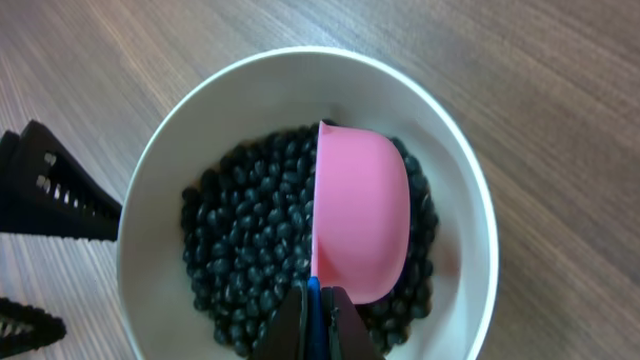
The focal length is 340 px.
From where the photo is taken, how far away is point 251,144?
0.640 ft

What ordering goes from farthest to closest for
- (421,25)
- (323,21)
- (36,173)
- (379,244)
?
(323,21)
(421,25)
(36,173)
(379,244)

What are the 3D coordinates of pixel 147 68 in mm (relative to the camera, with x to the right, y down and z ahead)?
(-166, -107, 326)

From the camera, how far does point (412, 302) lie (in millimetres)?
164

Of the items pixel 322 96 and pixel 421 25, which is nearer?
pixel 322 96

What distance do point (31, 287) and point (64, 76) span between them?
22.4 cm

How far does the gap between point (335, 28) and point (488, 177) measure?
157 millimetres

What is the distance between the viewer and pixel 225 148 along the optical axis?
0.188 meters

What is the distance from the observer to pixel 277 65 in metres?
0.157

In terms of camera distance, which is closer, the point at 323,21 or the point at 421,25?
the point at 421,25

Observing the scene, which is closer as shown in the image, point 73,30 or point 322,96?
point 322,96

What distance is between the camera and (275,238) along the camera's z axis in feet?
0.613

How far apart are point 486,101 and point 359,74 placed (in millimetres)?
114

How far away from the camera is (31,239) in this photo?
1.138 feet

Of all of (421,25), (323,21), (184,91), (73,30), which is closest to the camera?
(421,25)

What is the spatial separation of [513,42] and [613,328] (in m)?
0.173

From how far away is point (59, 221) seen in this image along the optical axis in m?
0.152

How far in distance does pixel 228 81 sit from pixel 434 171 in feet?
0.348

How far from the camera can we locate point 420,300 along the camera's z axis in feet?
0.535

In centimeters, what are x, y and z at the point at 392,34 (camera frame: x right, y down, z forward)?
(5.2, -10.6, 24.6)

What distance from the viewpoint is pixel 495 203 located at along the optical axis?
20.6 cm

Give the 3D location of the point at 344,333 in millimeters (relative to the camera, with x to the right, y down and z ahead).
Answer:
(5, 30, 67)

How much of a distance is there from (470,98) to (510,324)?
0.454 feet
